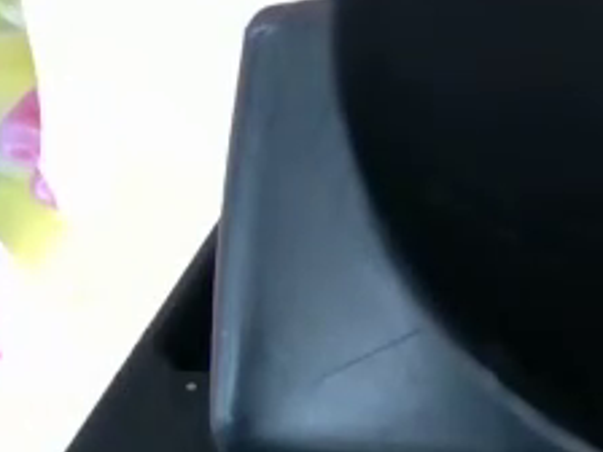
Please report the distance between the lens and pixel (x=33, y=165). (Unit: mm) Roughly 266 mm.
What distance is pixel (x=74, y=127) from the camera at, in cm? Roughly 21.5 cm.
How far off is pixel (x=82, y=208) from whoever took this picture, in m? Roughly 0.221 m.
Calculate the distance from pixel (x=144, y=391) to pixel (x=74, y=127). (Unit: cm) Roughly 13.5 cm.
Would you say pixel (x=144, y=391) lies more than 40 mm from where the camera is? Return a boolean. True
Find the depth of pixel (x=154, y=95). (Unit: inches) Roughly 8.7 in.
